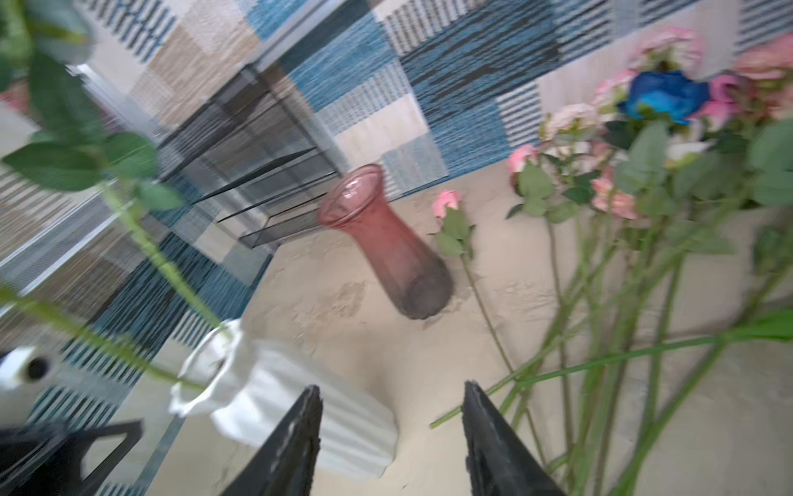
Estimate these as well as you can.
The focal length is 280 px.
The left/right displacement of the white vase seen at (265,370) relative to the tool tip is 10.1 centimetres to the left.
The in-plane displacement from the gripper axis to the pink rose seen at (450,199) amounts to 11.2 centimetres to the right and 7.2 centimetres down.
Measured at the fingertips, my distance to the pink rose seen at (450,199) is 44.7 centimetres.
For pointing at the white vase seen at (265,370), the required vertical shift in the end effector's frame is down.
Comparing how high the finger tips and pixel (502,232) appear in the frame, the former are lower.
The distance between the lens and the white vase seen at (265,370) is 22.7 centimetres.
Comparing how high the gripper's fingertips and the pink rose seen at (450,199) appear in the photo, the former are lower.
